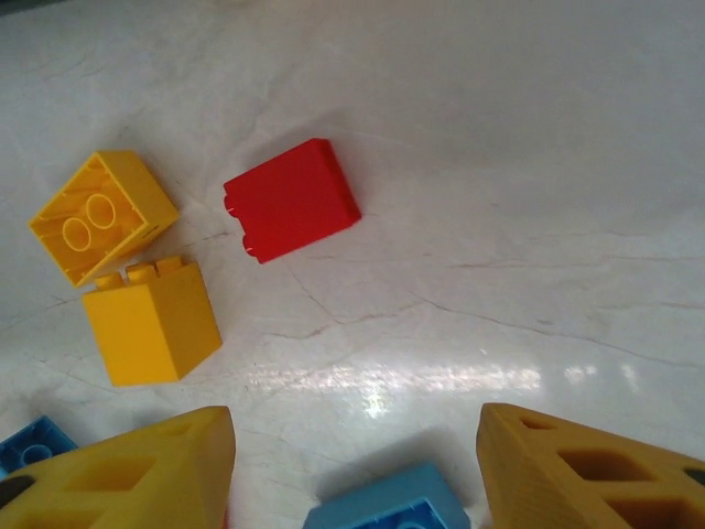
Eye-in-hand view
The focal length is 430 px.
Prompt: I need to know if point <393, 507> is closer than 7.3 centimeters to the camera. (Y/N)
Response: N

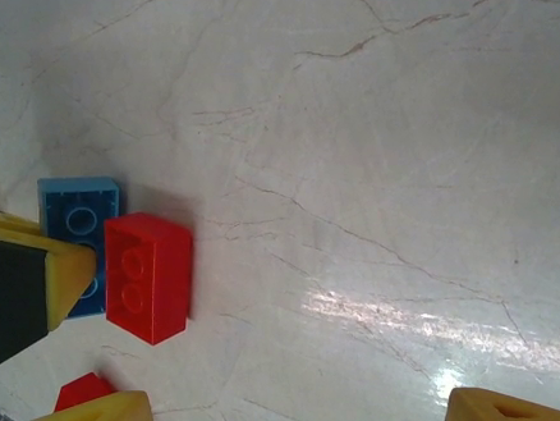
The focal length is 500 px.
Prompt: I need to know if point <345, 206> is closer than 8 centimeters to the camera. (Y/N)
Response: N

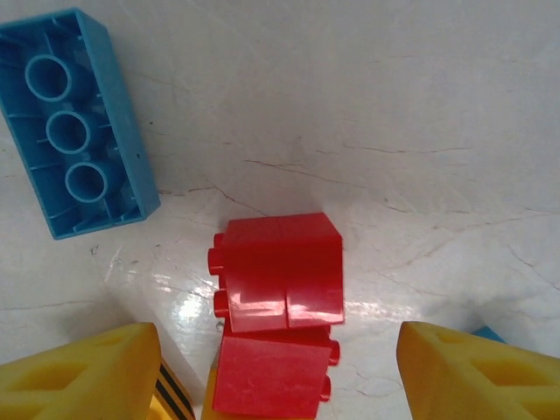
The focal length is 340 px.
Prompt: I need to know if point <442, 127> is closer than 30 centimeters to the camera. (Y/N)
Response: Y

